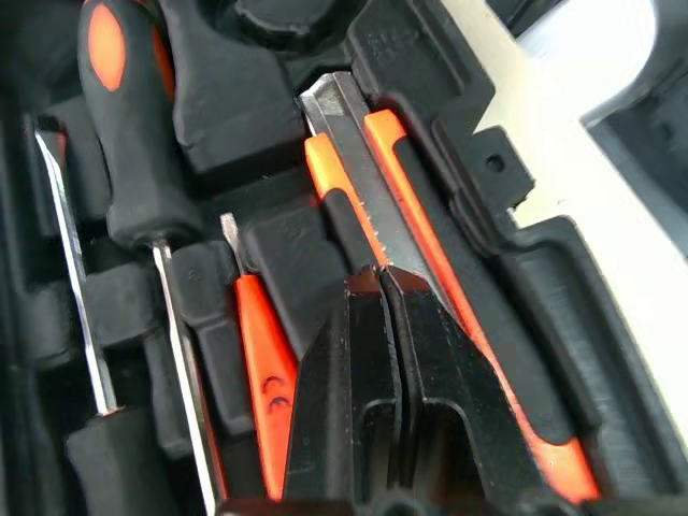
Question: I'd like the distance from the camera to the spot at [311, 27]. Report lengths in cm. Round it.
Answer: 13 cm

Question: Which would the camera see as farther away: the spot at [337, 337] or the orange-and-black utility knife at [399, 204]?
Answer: The orange-and-black utility knife at [399, 204]

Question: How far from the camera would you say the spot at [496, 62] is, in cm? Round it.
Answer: 15 cm

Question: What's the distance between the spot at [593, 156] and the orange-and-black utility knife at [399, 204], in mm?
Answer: 71 mm

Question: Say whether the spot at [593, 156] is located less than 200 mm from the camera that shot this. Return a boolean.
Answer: True

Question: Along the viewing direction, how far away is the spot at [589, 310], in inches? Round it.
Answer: 4 in

